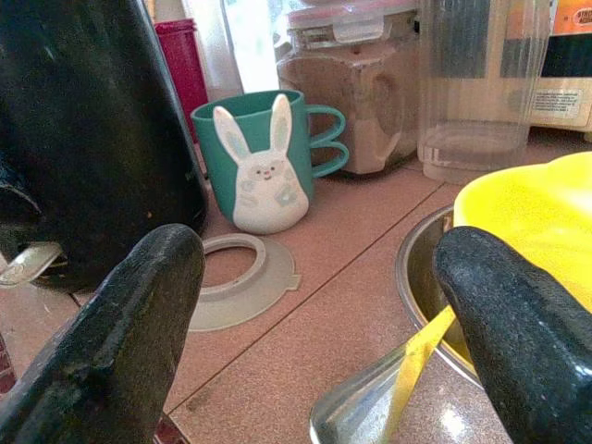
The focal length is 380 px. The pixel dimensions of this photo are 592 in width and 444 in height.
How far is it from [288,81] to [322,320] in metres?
0.23

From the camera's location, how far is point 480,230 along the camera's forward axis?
0.309 ft

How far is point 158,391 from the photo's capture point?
0.07 meters

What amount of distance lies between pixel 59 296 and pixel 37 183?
93 millimetres

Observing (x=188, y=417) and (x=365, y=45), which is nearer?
(x=188, y=417)

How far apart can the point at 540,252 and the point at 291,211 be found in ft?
0.52

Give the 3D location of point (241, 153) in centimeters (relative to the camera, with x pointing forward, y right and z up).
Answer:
(24.5, -3.7, 4.5)

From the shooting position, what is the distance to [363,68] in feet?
0.95

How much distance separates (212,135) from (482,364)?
21.2 cm

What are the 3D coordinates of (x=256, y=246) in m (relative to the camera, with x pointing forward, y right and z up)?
(0.254, -0.028, -0.018)

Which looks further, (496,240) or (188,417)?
(188,417)

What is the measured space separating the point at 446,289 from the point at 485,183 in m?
0.12

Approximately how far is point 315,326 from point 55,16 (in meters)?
0.22

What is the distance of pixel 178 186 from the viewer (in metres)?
0.27

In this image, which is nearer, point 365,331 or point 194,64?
point 365,331

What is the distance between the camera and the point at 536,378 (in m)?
0.06

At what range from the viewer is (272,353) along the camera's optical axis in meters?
0.19

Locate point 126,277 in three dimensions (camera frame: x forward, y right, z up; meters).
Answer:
(0.072, -0.034, -0.011)

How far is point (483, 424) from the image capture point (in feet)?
0.47

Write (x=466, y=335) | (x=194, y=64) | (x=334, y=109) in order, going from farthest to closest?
(x=194, y=64), (x=334, y=109), (x=466, y=335)

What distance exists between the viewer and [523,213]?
197 mm

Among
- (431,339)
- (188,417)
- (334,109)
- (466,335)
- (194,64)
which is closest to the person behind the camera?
(466,335)

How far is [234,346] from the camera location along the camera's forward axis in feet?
0.65
